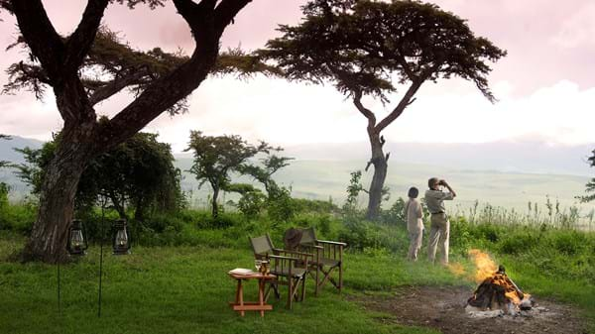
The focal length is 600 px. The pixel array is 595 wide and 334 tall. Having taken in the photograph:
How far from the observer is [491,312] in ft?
25.0

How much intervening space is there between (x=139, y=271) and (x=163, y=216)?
4315 millimetres

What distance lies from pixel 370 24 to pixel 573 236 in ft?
27.0

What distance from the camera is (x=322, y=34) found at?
18266mm

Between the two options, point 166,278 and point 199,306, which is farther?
point 166,278

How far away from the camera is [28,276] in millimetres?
9172

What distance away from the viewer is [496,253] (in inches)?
515

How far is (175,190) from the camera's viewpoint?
46.4 ft

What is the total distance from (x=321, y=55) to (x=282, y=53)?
4.12 feet

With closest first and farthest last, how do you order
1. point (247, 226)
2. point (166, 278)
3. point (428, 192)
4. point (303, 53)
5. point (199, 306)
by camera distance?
point (199, 306) < point (166, 278) < point (428, 192) < point (247, 226) < point (303, 53)

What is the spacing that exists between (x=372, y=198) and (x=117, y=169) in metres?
7.56

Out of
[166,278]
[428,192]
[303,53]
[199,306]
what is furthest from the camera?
[303,53]

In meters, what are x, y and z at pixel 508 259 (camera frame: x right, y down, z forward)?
(4.35, 1.90, 12.27)

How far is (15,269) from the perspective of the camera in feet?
31.5

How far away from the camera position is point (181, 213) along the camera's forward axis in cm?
1552

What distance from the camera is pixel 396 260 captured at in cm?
1186

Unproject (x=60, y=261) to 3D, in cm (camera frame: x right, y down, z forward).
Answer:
(-405, 161, 1020)

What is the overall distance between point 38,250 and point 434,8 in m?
12.4

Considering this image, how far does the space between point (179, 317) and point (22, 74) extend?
1454 cm

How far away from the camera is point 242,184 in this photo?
17.2m

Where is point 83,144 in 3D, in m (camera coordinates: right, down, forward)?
(-3.67, -0.39, 10.22)

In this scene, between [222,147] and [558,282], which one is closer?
[558,282]

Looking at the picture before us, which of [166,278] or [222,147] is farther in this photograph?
[222,147]
